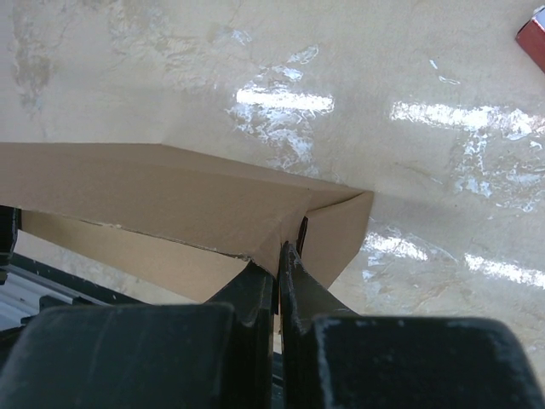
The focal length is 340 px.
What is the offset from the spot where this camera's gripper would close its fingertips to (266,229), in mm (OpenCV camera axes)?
(-3, -10, -24)

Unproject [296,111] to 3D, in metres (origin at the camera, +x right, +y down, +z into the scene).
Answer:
(0.018, -0.099, 0.337)

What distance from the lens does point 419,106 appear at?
293mm

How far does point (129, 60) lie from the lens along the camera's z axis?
409 millimetres

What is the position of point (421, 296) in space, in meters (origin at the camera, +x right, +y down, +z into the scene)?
(0.136, 0.083, 0.317)

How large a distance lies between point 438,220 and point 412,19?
176 millimetres

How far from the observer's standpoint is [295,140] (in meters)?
0.342

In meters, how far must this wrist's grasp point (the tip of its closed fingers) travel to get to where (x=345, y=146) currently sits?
0.202

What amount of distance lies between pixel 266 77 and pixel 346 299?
244 millimetres

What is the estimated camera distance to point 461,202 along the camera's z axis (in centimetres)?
29.2

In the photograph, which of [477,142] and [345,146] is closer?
[477,142]

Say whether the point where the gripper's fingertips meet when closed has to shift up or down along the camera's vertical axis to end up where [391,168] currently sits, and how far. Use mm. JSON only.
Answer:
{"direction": "up", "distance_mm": 56}

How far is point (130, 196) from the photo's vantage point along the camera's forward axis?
14.8cm

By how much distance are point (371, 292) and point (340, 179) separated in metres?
0.118

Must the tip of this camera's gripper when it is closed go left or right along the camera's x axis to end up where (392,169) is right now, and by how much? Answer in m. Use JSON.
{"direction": "right", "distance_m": 0.107}

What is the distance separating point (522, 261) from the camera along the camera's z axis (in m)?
0.281

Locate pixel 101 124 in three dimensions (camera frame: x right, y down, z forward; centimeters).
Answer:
(-23.7, -11.3, 44.4)

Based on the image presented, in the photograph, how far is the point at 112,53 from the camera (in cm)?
41.7

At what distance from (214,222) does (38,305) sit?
0.602 m

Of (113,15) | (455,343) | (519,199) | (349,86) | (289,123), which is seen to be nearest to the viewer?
(455,343)

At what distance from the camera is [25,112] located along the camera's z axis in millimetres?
501

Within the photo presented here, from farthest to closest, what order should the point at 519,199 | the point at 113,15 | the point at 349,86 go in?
the point at 113,15, the point at 349,86, the point at 519,199

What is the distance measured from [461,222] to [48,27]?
565 millimetres

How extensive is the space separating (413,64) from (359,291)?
0.719 ft

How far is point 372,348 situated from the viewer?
0.031 meters

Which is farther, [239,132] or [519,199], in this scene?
[239,132]

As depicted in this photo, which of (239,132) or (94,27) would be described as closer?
(239,132)
